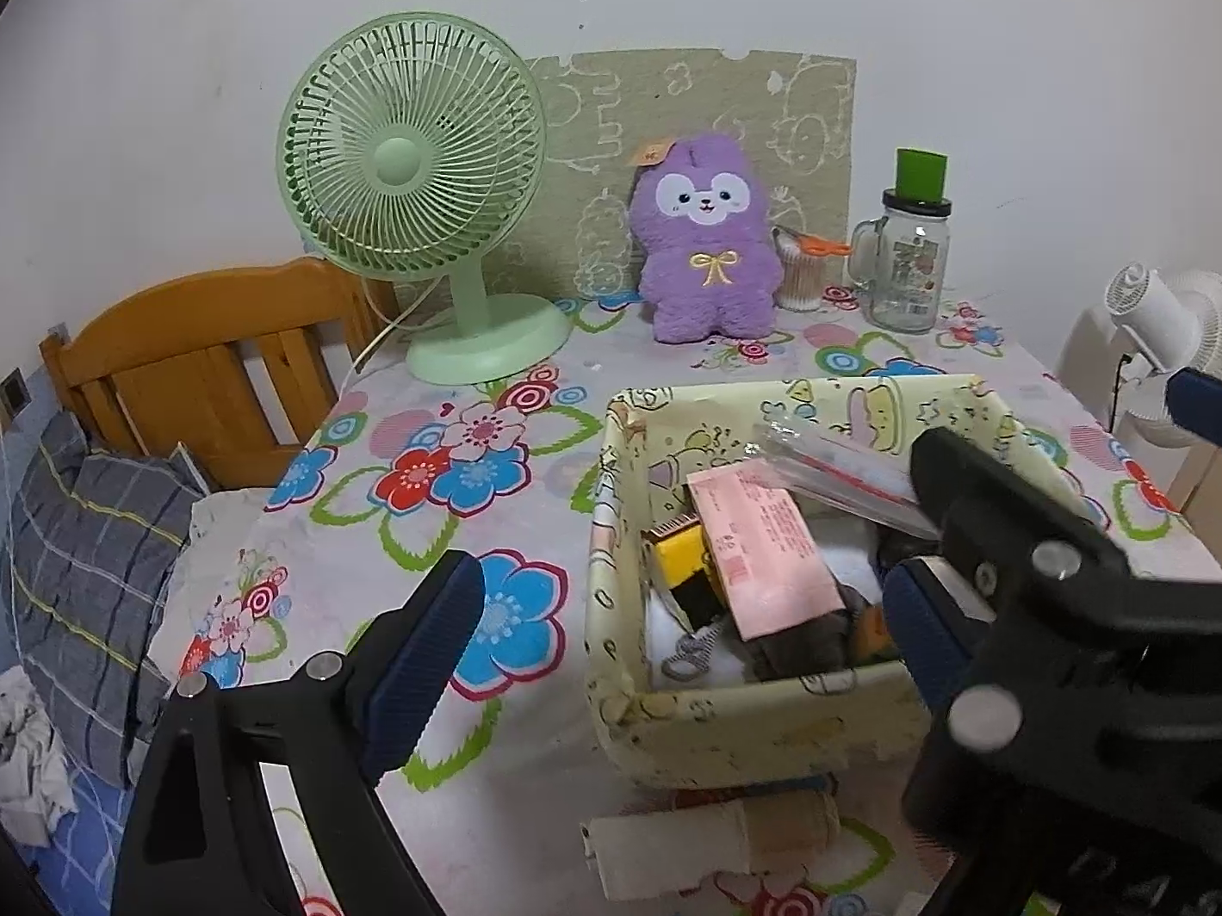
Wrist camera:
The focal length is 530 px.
To crop away whatever lies beyond the green desk fan, on the side opposite the purple plush toy, which edge of the image would you trim, right or left? left
If a crop box centered on the green lid were slid until it was centered on the purple plush toy, would it slide left or right? left
If every pixel's x is replaced by image width minus x, does the green lid then sit to the right or left of the beige cloth roll? left
If the pink packet @ [766, 554] and the green desk fan were slid sideways until both sat on one line of sight from the camera, which would be hidden behind the other, the green desk fan or the pink packet @ [766, 554]? the green desk fan
Suppose a robot must pull the green desk fan, not push it, so it ends up further off-centre in the image. Which side of the green desk fan should the gripper hold, right or left? left
Reading the image from its top edge downward, does the cotton swab cup come after the pink packet @ [766, 554]? no
